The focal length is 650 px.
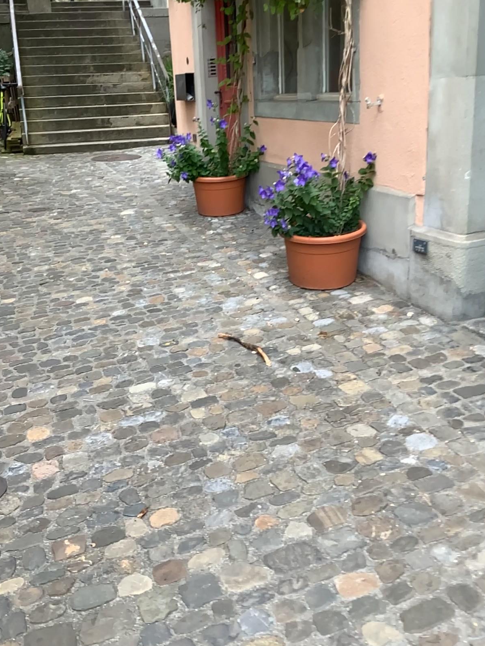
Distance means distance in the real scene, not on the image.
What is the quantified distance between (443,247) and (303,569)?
2.09 metres

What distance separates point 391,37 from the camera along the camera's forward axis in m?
3.56

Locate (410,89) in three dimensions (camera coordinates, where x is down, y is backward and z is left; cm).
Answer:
(-127, -350, -91)

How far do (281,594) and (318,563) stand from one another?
0.16m

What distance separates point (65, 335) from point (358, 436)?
1.78 metres

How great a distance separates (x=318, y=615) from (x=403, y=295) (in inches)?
92.2

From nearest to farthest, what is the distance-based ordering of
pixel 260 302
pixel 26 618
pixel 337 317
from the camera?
pixel 26 618 → pixel 337 317 → pixel 260 302

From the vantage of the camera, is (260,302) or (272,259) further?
(272,259)

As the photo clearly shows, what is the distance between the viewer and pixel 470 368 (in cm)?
308

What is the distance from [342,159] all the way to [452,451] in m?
2.24

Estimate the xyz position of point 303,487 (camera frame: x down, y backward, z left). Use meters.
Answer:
(0.59, -2.35, -0.22)

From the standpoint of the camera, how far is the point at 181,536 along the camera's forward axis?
2149mm

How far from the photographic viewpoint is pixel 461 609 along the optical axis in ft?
6.06

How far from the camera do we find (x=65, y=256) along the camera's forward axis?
4.80 meters

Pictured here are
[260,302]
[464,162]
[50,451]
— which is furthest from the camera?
[260,302]

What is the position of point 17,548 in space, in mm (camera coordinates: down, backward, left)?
(736, -2116, 735)

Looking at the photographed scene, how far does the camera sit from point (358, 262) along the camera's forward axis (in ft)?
14.0

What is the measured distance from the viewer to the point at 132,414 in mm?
2839

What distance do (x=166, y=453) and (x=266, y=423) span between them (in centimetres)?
45

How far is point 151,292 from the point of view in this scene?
4117 mm

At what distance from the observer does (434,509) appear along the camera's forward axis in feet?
7.27

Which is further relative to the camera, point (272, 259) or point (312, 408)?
point (272, 259)

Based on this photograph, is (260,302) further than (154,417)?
Yes
